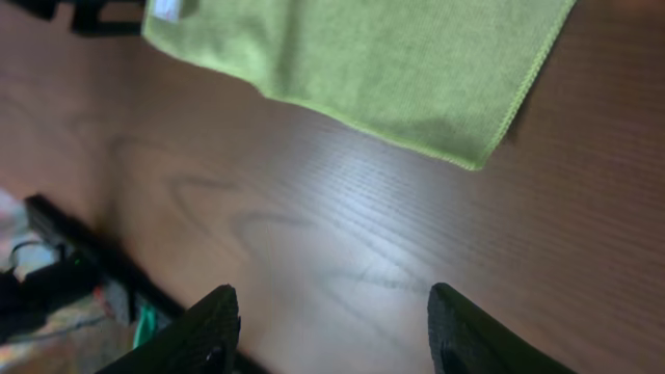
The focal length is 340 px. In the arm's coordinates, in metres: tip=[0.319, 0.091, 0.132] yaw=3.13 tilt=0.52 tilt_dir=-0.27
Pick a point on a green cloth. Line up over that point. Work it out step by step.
Green cloth: pixel (414, 68)
Spot straight below the gripper: (440, 180)
Offset right in the image ≈ -0.022 m
Offset up in the image ≈ 0.069 m
Image right, in the arm's axes = (cos(yaw), sin(yaw)) = (cos(3.13), sin(3.13)) = (-1.000, 0.012)
Image up, in the arm's axes = (-sin(yaw), cos(yaw)) = (-0.012, -1.000)
Move = offset right × image right + offset up × image up = -0.022 × (-1.000, 0.012) + 0.069 × (-0.012, -1.000) = (0.021, -0.069) m
Target = tip + move = (0.319, 0.091) + (0.021, -0.069) = (0.340, 0.022) m
Distance to move = √(0.021² + (-0.069)²) = 0.072 m
Lined up before moving (within 0.02 m)? 0.072 ≥ 0.02, so no
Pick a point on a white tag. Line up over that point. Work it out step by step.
White tag: pixel (169, 15)
Spot straight below the gripper: (440, 180)
Offset right in the image ≈ -0.226 m
Offset up in the image ≈ 0.113 m
Image right, in the arm's axes = (cos(yaw), sin(yaw)) = (cos(3.13), sin(3.13)) = (-1.000, 0.012)
Image up, in the arm's axes = (-sin(yaw), cos(yaw)) = (-0.012, -1.000)
Move = offset right × image right + offset up × image up = -0.226 × (-1.000, 0.012) + 0.113 × (-0.012, -1.000) = (0.225, -0.116) m
Target = tip + move = (0.319, 0.091) + (0.225, -0.116) = (0.544, -0.025) m
Distance to move = √(0.225² + (-0.116)²) = 0.253 m
Lined up before moving (within 0.02 m)? 0.253 ≥ 0.02, so no
